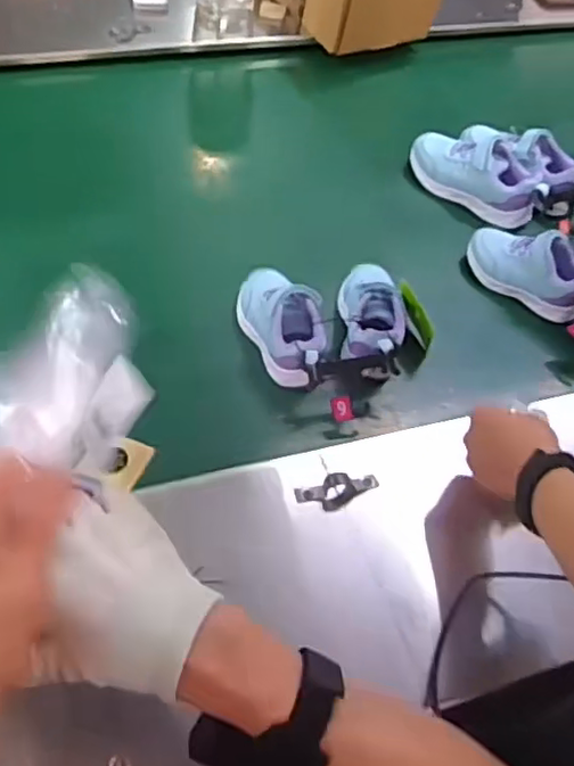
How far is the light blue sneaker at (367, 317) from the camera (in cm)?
77.1
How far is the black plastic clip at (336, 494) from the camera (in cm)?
64.2
